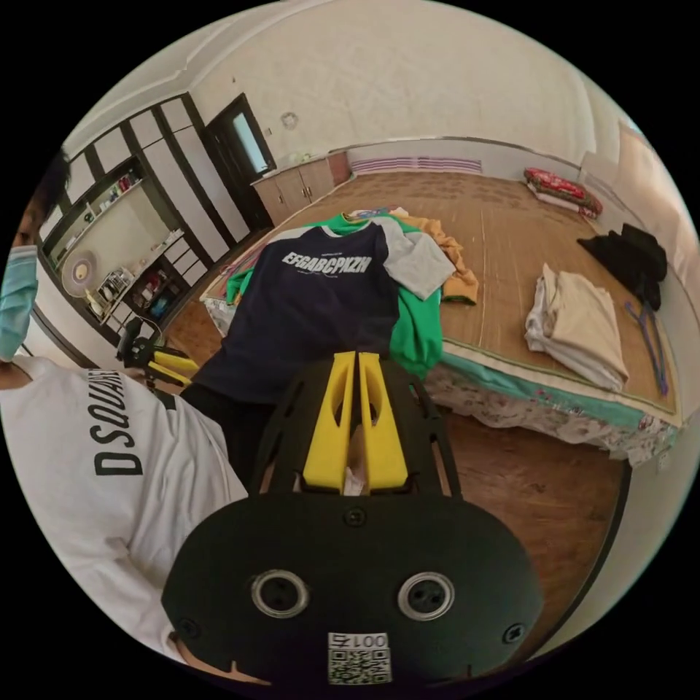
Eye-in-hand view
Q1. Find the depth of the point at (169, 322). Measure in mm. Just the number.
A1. 2252

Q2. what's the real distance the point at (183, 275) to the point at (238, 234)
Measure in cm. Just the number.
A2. 115.8

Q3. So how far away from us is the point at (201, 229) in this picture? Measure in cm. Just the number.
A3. 223.2

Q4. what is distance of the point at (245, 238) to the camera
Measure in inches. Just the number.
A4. 115.0

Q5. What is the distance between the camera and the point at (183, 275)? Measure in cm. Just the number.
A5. 226.1

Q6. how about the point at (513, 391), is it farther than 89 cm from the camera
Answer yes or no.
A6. no

